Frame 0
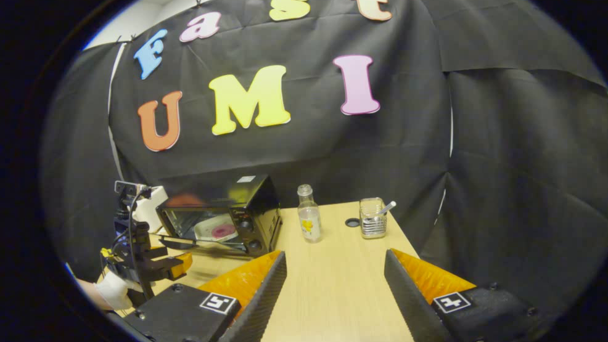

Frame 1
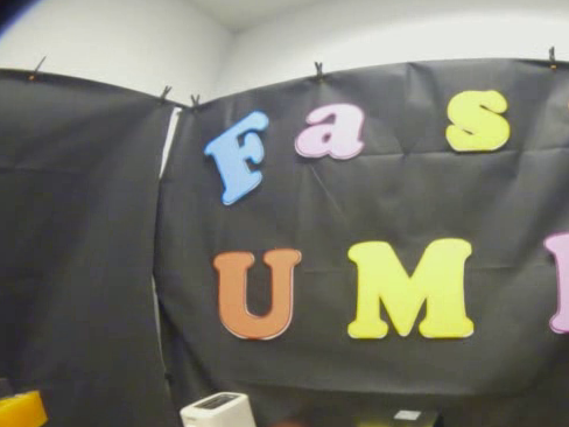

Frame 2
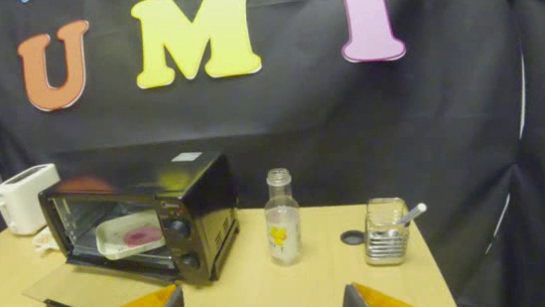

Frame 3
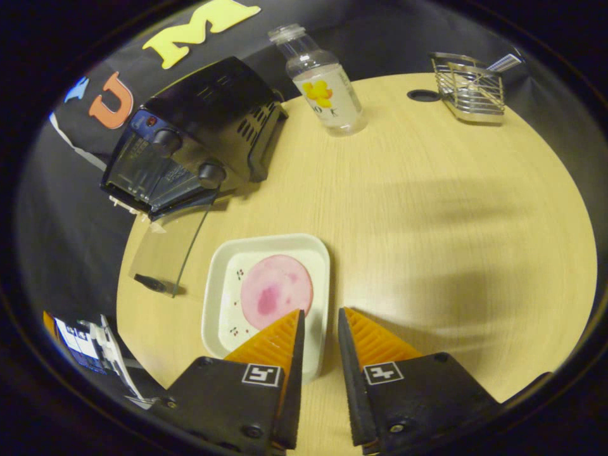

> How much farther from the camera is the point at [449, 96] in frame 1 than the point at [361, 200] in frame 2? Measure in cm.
27.9
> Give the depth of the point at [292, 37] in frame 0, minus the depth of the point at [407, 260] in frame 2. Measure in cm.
14.8
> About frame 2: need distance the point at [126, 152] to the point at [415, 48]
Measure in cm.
85.4
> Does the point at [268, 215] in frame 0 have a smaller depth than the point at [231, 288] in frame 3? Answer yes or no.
no
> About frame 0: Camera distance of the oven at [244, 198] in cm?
49.5
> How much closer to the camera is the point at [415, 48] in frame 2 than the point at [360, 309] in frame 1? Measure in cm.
25.0
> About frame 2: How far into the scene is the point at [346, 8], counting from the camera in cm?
70.7
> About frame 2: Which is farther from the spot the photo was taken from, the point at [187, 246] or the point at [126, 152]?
point at [126, 152]
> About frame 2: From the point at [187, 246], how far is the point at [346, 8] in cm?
70.5
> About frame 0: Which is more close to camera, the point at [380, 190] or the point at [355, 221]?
point at [355, 221]
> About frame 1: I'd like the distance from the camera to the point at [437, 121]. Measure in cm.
109.3
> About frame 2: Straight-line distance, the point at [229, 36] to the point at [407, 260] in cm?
70.6
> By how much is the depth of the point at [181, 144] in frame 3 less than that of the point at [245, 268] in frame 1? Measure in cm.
100.7
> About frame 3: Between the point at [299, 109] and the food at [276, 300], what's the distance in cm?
38.6
